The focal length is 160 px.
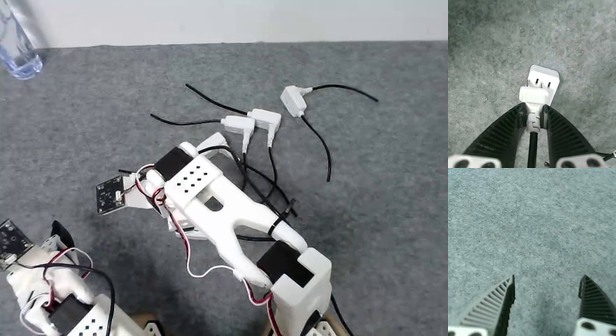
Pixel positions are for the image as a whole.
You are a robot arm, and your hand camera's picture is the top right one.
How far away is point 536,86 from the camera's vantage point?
155 millimetres

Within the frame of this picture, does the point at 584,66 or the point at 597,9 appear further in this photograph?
the point at 584,66

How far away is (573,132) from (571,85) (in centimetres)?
8.2

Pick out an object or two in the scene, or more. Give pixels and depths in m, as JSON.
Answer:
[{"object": "small white socket", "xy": [546, 77], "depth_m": 0.151}, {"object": "white plug", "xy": [533, 95], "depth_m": 0.134}, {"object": "grey carpet", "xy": [481, 52], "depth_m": 0.161}]

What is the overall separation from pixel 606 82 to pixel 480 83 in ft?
0.447

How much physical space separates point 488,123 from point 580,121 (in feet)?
0.370

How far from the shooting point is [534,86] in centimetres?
15.5

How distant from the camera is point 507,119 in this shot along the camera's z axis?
10.8 cm

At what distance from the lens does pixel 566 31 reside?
146 mm

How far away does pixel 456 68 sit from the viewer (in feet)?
0.557

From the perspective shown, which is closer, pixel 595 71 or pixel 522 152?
pixel 595 71

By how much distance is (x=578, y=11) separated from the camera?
138mm

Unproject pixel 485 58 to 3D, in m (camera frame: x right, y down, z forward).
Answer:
(-0.046, -0.025, 0.163)

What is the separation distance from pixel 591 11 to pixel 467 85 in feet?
0.476

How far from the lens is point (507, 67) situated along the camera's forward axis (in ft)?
0.544

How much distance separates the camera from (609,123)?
188 mm

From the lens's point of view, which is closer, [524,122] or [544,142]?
[524,122]

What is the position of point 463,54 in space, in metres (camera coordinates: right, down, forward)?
(-0.067, -0.029, 0.163)
